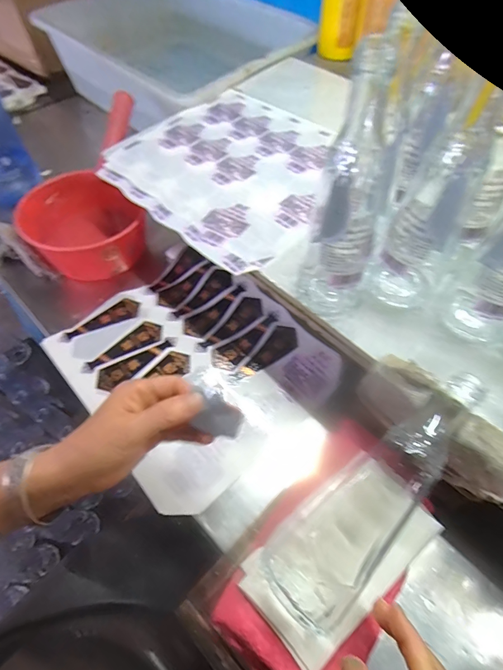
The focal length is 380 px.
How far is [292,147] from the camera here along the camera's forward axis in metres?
0.531

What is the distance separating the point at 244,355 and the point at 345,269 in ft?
0.664

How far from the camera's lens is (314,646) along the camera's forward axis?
10.67 inches

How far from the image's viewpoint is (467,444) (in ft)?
0.899

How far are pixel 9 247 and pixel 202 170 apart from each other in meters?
0.319

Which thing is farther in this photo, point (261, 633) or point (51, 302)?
point (51, 302)

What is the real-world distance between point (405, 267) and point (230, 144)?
0.350 meters

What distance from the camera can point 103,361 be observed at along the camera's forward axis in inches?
18.69

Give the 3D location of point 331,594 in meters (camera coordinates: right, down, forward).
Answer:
(0.061, 0.197, 0.286)

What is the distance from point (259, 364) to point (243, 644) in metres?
0.278

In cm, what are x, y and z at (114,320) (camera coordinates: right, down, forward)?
(-18.6, -1.9, 51.3)

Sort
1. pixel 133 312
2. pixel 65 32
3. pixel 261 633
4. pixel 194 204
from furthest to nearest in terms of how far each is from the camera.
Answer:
1. pixel 65 32
2. pixel 133 312
3. pixel 194 204
4. pixel 261 633

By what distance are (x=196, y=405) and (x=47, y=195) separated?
45.8cm

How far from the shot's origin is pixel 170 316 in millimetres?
520

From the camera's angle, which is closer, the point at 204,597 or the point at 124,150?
the point at 204,597

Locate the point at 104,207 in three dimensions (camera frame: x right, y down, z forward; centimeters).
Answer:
(-24.0, -20.8, 61.6)

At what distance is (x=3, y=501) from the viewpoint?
27.4 cm

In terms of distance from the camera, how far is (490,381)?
33.1 centimetres

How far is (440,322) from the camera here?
36.4cm

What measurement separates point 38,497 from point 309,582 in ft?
0.700

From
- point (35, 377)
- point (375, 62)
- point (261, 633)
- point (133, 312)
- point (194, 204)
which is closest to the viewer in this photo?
point (375, 62)

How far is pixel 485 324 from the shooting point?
0.354 m

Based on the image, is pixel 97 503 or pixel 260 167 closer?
pixel 260 167
